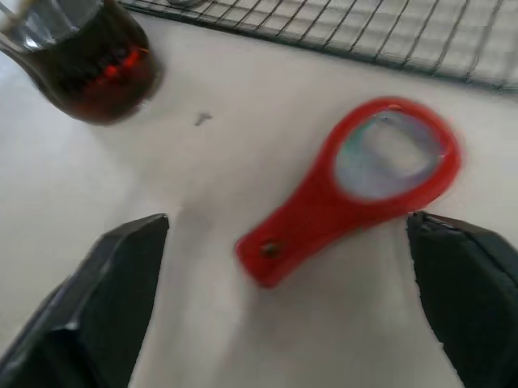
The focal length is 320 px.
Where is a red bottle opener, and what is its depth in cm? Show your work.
Pixel: (389, 158)
Edges: (251, 231), (448, 126)
Size in pixels = √((448 - 251)² + (231 - 126)²) = 223 px
Real size ≈ 8.0 cm
Distance from the camera = focal length × real size / size in pixels = 320 × 8.0 / 223 = 11.5 cm
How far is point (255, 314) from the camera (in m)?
0.103
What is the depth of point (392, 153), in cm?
11.6
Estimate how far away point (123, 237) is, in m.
0.074
